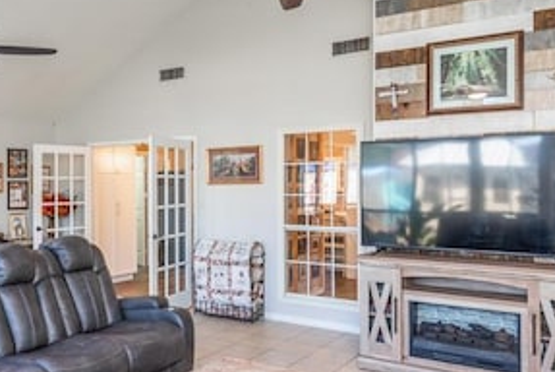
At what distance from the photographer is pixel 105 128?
7.48 meters

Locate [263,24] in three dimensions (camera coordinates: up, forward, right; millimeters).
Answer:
(1827, 6350, -179)

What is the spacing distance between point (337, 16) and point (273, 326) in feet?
10.9

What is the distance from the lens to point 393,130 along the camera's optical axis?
5062 millimetres

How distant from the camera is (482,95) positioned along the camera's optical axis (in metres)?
4.72

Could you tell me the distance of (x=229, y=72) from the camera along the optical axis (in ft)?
21.5

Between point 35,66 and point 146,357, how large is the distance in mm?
4348

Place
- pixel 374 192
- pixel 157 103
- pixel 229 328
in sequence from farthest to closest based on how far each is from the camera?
1. pixel 157 103
2. pixel 229 328
3. pixel 374 192

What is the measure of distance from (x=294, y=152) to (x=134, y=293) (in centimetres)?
308

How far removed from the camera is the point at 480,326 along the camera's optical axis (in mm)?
4557

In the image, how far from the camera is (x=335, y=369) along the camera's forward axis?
478 cm

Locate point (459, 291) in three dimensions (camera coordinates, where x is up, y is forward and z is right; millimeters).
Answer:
(-811, 4647, 1377)

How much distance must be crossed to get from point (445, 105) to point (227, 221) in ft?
9.40

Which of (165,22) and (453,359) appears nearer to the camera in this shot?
(453,359)

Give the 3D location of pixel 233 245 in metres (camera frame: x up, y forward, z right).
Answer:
(-0.66, 6.37, -0.53)

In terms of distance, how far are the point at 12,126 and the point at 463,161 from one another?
19.0ft

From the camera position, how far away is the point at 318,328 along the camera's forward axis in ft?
19.9

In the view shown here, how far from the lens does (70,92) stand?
734cm

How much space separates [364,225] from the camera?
5.06m

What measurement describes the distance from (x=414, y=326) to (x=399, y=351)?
0.77ft

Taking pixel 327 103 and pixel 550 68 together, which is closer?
pixel 550 68

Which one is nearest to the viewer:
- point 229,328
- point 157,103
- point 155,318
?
point 155,318

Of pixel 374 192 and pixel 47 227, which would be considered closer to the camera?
pixel 374 192
